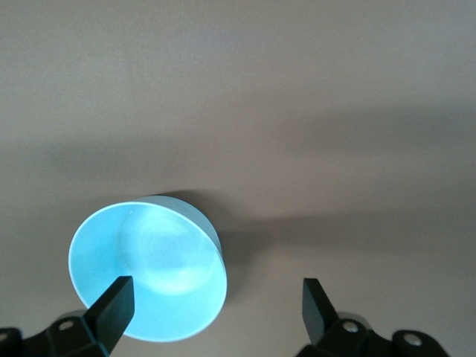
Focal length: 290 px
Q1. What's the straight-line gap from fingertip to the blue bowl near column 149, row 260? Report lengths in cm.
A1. ~11.5 cm

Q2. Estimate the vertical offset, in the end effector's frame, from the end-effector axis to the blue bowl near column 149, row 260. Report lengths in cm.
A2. down by 2.2 cm

